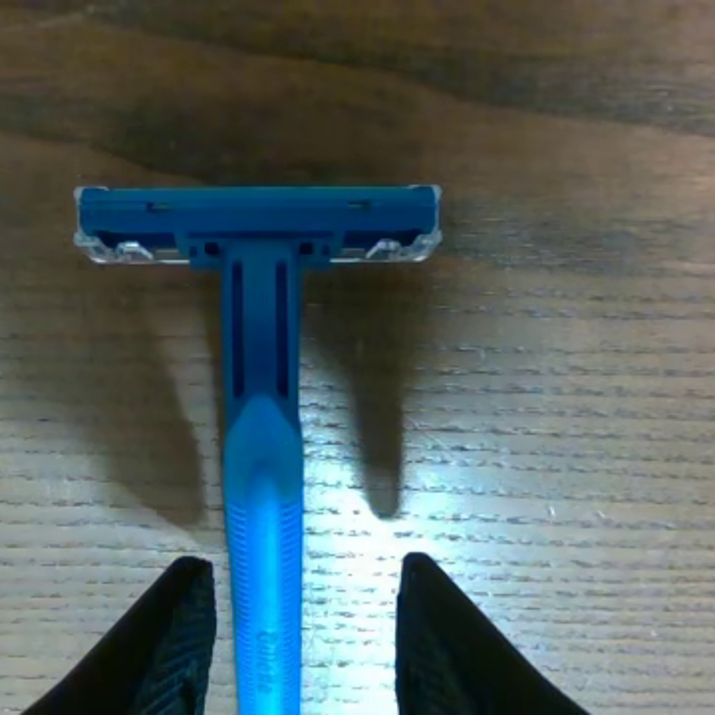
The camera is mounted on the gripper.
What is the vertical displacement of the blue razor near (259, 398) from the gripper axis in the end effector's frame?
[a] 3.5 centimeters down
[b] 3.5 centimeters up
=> [b]
